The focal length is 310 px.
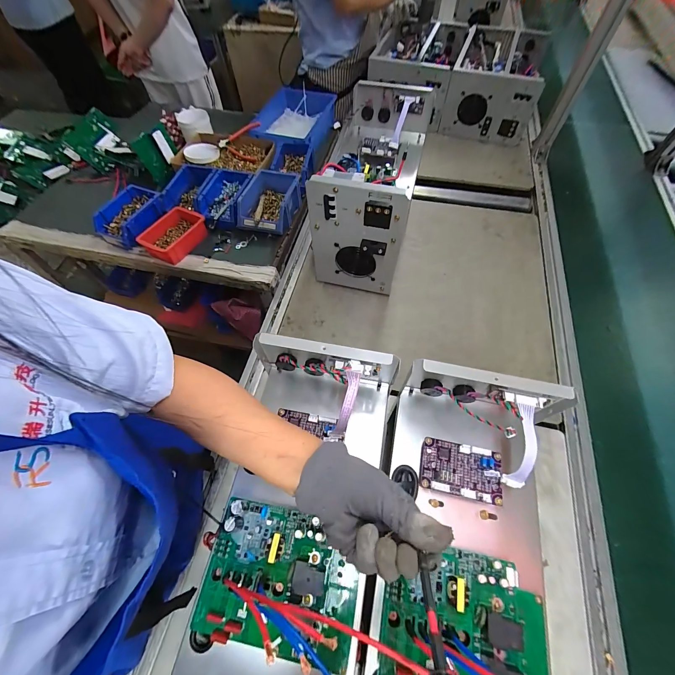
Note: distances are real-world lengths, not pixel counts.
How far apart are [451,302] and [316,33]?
1.03 m

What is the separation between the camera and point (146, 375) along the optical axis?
29.1 centimetres

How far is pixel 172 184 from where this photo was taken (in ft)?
2.77

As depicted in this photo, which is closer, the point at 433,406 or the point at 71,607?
the point at 71,607

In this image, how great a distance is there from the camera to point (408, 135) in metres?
0.74

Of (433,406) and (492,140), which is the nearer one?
(433,406)

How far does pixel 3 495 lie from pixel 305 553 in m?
0.27

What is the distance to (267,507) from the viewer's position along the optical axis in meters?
0.36

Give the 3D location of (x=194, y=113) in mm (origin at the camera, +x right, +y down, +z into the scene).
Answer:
(-462, -726, 992)

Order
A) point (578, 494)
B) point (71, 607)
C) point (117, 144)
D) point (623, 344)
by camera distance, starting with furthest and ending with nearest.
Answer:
point (117, 144), point (623, 344), point (578, 494), point (71, 607)

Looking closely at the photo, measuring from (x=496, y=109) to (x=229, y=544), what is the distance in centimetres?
128.5

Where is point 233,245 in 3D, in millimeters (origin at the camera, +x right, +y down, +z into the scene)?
(-273, -240, 804)

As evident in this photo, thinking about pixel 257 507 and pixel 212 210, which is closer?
pixel 257 507

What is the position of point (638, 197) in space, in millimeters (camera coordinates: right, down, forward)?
(906, -420, 924)

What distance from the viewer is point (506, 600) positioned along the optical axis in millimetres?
316

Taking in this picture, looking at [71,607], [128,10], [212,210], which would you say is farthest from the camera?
[128,10]

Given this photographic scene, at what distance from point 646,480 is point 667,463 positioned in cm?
4.6

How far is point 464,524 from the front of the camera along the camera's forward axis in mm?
366

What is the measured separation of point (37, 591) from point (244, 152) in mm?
1044

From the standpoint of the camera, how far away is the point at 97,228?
2.547ft

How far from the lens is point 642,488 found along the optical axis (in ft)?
1.76

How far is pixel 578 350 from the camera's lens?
0.69 m

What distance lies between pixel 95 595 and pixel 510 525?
40.1 cm
